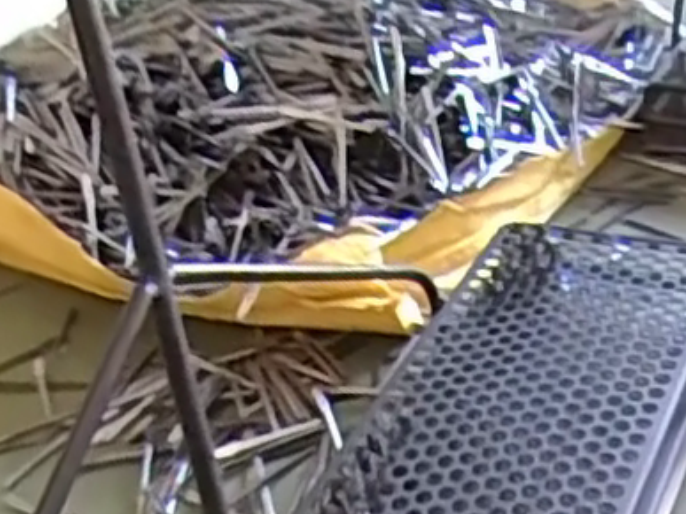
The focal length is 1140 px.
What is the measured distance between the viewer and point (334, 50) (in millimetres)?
864

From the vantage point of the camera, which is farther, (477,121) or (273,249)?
(477,121)

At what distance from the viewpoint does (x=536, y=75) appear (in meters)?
0.867

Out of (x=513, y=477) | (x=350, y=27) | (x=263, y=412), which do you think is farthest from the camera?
(x=350, y=27)

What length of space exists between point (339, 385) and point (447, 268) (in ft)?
0.391

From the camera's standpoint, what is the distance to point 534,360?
22.89 inches

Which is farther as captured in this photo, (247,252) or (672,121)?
(672,121)

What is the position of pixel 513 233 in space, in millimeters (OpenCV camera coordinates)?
(104, -15, 692)

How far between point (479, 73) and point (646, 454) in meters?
0.406

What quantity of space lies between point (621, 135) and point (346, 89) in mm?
223

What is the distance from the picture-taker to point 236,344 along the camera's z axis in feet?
2.472

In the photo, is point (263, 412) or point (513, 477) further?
point (263, 412)

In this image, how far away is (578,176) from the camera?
86.5cm

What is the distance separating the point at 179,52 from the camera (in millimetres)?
884

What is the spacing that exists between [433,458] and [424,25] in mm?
468

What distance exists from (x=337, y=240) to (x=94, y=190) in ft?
0.582

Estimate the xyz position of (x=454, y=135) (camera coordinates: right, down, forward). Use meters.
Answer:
(0.080, -0.087, 0.812)

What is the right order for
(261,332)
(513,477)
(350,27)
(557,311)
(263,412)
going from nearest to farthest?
(513,477) → (557,311) → (263,412) → (261,332) → (350,27)

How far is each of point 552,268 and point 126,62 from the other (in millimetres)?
402

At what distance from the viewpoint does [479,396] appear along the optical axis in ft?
1.853

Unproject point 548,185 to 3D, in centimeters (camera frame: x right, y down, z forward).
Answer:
(15.2, -5.3, 83.5)

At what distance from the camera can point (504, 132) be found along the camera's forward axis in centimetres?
82.2

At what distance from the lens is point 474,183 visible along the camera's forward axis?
2.526ft
